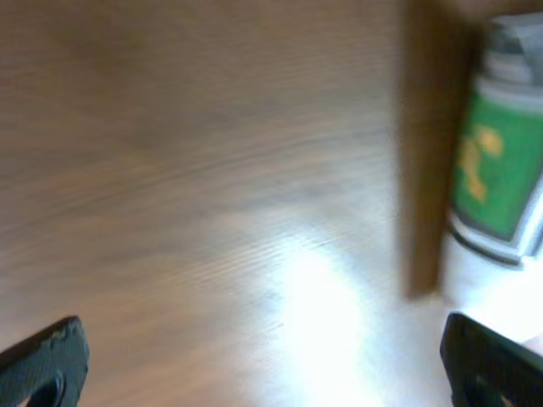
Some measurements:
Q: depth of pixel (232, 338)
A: ~17.7 centimeters
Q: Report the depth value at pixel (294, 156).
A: ~15.9 centimeters
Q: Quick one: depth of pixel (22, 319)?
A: ~13.0 centimeters
